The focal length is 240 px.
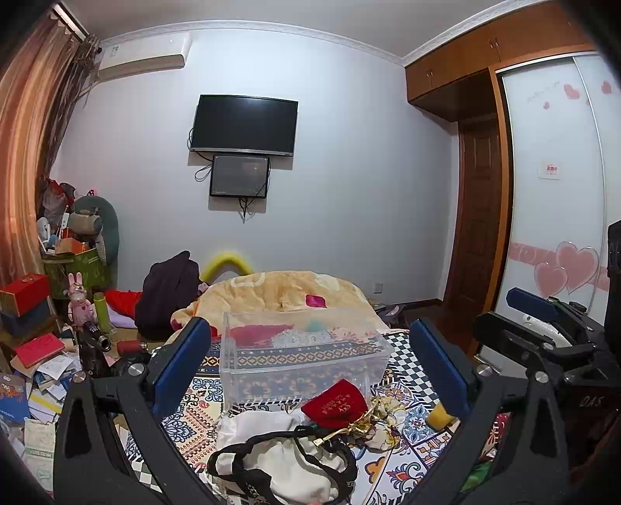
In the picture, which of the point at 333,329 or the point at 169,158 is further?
the point at 169,158

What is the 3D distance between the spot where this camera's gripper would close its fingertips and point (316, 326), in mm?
344

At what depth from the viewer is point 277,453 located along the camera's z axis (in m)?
0.177

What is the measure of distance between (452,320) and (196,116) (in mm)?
2822

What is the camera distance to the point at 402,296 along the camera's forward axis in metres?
2.219

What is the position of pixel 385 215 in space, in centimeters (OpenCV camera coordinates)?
(64.0, -30.4, 196.8)

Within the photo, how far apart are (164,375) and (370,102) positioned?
220.6 centimetres

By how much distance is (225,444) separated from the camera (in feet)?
0.571

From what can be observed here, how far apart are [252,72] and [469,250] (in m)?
2.491

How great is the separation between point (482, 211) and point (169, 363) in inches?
96.16

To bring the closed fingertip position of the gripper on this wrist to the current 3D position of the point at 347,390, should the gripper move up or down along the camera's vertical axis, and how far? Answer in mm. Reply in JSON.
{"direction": "down", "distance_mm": 151}

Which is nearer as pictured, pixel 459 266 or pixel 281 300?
pixel 281 300

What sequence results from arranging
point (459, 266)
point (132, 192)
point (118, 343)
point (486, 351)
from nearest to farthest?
point (118, 343) → point (486, 351) → point (132, 192) → point (459, 266)

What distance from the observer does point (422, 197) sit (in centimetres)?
205.7

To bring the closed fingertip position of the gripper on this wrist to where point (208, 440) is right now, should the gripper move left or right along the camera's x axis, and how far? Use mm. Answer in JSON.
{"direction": "left", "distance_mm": 128}

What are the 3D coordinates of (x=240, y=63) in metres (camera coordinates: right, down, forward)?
(-0.545, -1.451, 1.373)

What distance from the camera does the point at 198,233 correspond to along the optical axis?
1.564 m

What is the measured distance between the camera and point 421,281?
225.3 centimetres

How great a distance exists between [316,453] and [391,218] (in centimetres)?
200.2

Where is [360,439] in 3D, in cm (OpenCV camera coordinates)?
(6.2, 23.5, 22.4)

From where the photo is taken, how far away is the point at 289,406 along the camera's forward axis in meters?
0.291

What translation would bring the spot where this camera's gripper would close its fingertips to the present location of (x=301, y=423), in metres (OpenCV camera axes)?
(-0.013, 0.196, 0.129)

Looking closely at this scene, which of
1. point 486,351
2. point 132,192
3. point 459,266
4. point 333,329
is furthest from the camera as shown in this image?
point 459,266

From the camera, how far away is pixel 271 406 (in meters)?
0.287

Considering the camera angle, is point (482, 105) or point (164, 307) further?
point (482, 105)

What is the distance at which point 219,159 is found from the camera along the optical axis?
1.442 meters

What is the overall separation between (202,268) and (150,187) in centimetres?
71.7
